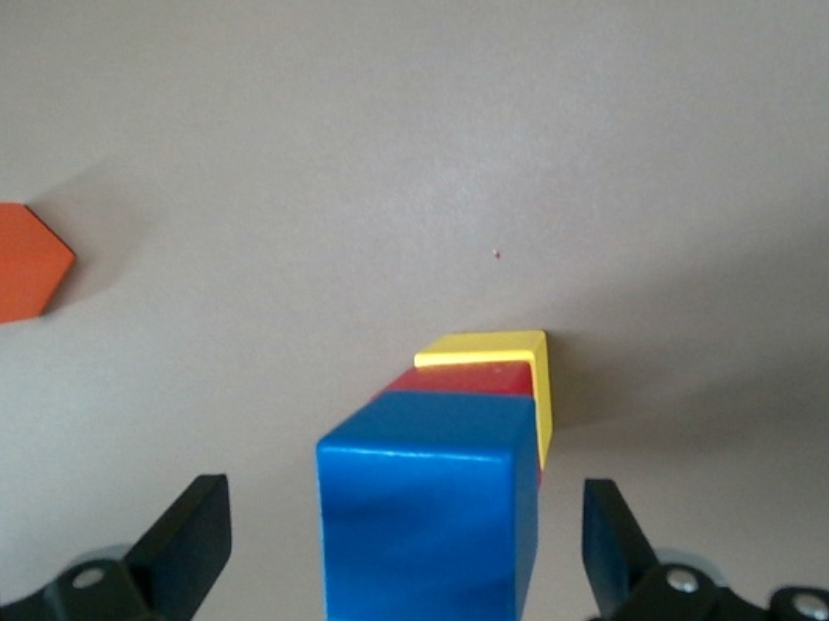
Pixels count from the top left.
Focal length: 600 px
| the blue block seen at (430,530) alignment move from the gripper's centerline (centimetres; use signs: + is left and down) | (-0.5, 0.2) |
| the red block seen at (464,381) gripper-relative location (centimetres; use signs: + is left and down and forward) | (-1.6, -1.6, 5.4) |
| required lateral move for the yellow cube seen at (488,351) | right |
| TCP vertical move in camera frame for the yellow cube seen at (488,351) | up |
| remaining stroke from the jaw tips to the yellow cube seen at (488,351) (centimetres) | 8.8 |
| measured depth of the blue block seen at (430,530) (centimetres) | 14.8 |
